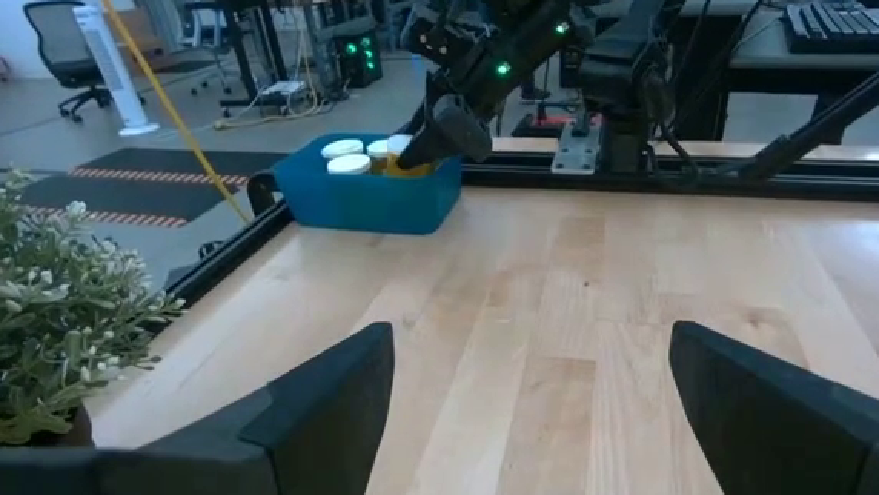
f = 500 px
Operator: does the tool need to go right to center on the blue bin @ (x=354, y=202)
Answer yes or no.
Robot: No
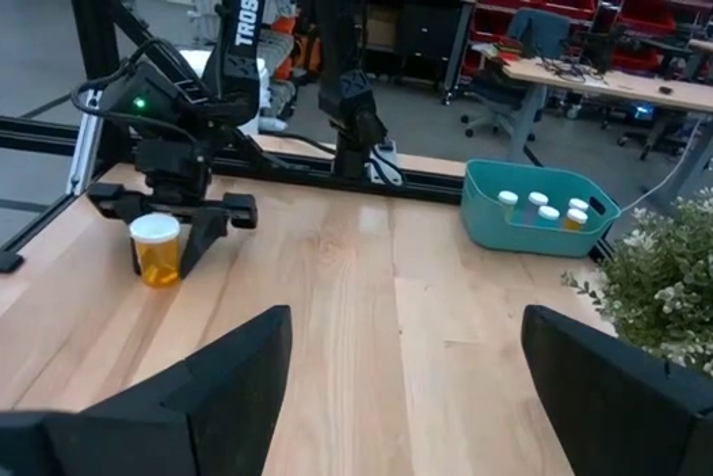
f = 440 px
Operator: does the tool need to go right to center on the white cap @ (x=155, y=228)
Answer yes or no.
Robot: No
